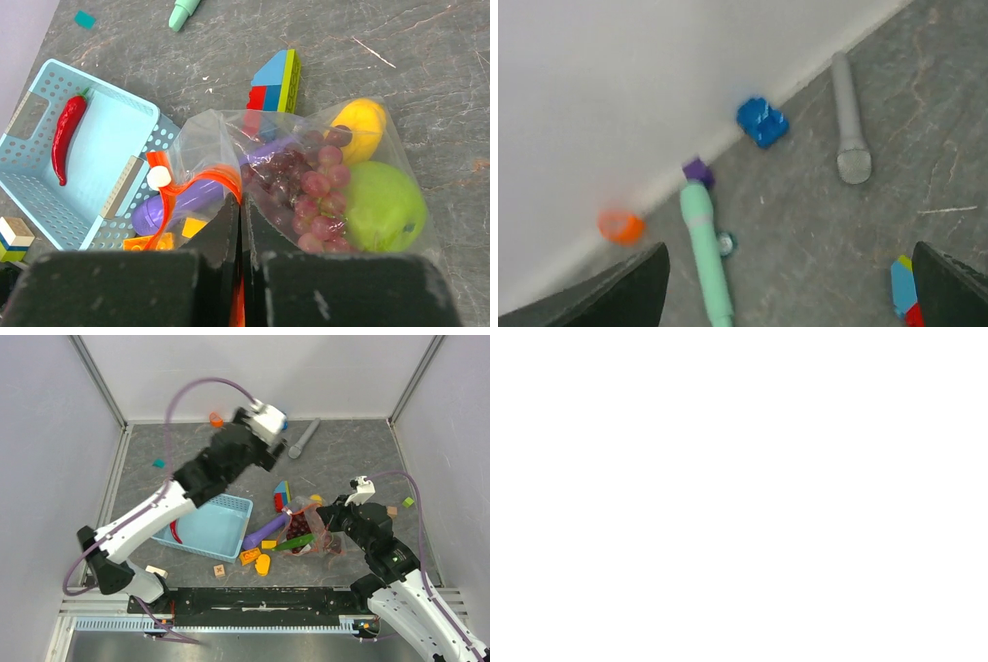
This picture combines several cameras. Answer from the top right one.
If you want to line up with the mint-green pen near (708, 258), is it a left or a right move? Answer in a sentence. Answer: To center on the mint-green pen near (708, 258), the arm must translate left.
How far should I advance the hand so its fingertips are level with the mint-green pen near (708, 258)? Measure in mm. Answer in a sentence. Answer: Along where the gripper points, the separation between its tips and the mint-green pen near (708, 258) is 213 mm.
